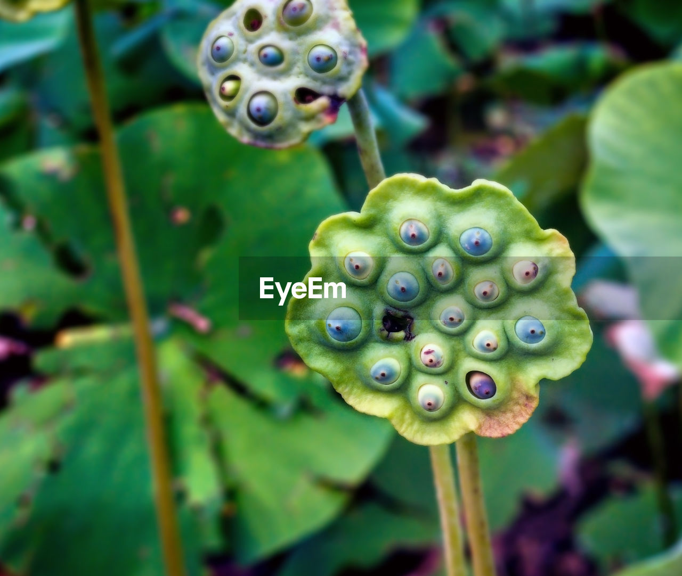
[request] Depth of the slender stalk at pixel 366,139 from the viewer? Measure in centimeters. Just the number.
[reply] 36.1
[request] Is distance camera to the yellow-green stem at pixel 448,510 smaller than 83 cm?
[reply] yes
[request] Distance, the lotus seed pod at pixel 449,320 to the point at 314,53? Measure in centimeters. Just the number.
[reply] 10.8
